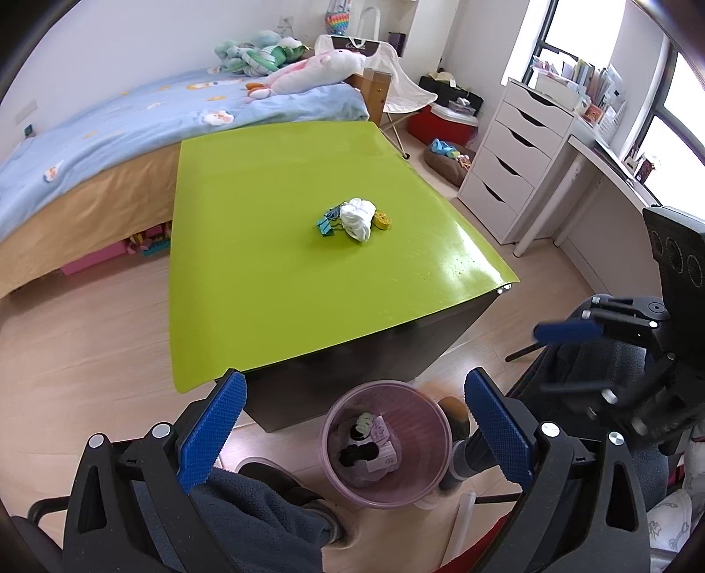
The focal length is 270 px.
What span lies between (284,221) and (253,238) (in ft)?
0.164

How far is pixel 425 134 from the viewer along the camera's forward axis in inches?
61.44

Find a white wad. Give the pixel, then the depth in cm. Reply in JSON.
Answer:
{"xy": [359, 218], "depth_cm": 30.6}

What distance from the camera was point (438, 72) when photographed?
1361mm

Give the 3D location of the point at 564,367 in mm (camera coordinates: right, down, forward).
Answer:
(264, 87, 261)

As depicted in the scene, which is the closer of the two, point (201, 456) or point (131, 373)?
point (201, 456)

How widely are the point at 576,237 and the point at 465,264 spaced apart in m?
1.360

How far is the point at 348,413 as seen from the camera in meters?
0.491

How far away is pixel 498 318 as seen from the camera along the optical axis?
0.824m

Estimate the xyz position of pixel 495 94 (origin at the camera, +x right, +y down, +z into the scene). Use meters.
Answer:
(0.915, -1.344, 1.225)

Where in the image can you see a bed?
(110, 146)

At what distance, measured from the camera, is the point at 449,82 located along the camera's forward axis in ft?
4.165

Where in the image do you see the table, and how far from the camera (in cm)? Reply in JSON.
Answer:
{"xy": [265, 273], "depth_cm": 28.6}

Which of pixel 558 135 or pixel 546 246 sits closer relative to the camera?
pixel 558 135

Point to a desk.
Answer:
(613, 172)

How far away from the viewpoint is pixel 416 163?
4.520 feet

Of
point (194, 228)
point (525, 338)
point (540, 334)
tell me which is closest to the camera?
point (540, 334)

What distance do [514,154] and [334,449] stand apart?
118.1 cm

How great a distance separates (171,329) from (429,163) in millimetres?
1527

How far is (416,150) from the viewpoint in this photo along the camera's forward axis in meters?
1.507

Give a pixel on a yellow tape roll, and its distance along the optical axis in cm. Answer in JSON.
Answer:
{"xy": [382, 221], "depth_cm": 35.7}

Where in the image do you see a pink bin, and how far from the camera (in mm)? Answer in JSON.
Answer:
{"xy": [386, 443], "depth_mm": 506}

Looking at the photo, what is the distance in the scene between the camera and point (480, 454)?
36.3 cm
